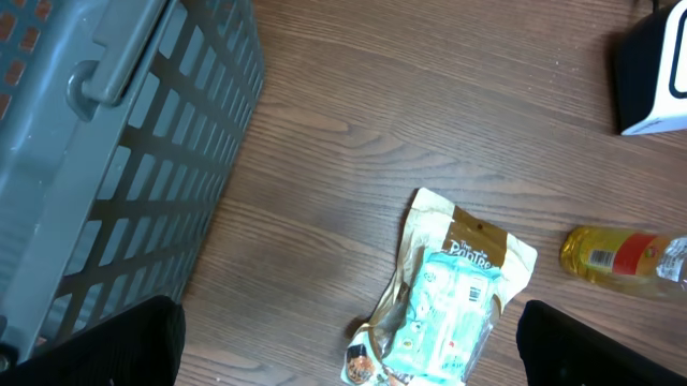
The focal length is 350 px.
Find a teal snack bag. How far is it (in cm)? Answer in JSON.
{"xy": [466, 263], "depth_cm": 34.9}
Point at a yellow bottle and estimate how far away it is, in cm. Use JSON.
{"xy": [630, 261], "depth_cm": 30.9}
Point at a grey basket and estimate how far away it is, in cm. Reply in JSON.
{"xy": [127, 106], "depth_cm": 14.1}
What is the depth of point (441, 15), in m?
0.41
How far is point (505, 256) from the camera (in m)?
0.37
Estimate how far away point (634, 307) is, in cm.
39.1
